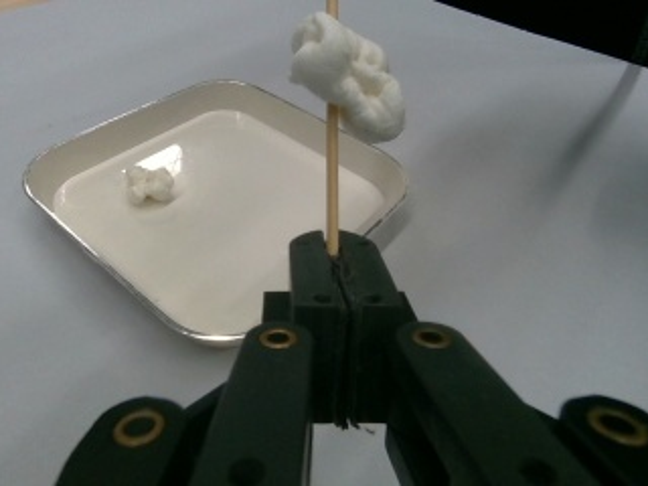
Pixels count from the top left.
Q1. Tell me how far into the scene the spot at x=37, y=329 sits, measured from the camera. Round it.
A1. The depth of the spot at x=37, y=329 is 0.16 meters.

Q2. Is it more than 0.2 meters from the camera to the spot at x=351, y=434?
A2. no

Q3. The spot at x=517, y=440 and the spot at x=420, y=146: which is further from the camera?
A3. Of the spot at x=517, y=440 and the spot at x=420, y=146, the one with the larger depth is the spot at x=420, y=146.

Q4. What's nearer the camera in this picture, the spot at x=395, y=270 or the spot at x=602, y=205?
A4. Comparing the spot at x=395, y=270 with the spot at x=602, y=205, the nearer to the camera is the spot at x=395, y=270.

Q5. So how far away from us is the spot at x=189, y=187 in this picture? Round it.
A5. The spot at x=189, y=187 appears at a camera distance of 0.23 meters.

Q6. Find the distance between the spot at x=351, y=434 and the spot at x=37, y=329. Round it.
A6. The real-world distance between the spot at x=351, y=434 and the spot at x=37, y=329 is approximately 0.13 meters.

